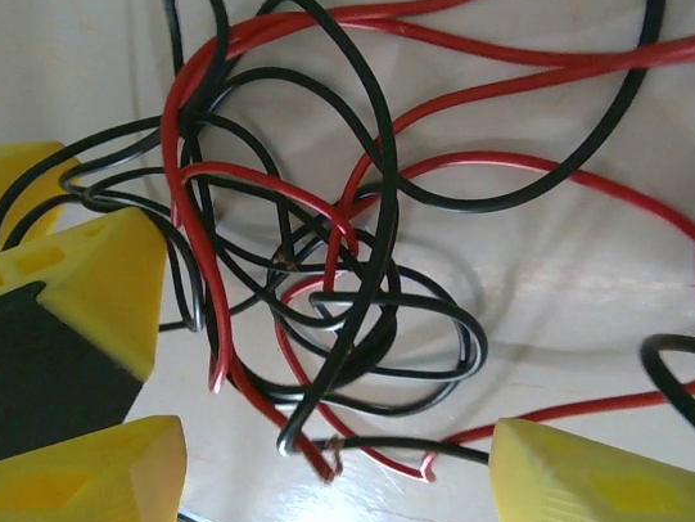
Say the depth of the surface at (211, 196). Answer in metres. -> Approx. 0.180m.
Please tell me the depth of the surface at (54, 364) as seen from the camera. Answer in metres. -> Approx. 0.103m.
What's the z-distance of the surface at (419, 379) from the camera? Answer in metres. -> Approx. 0.164m.
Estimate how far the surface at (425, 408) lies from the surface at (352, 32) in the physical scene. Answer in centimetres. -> Approx. 11.8cm.
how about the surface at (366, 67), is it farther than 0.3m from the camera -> No.
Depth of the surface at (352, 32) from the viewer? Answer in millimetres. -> Approx. 130mm.
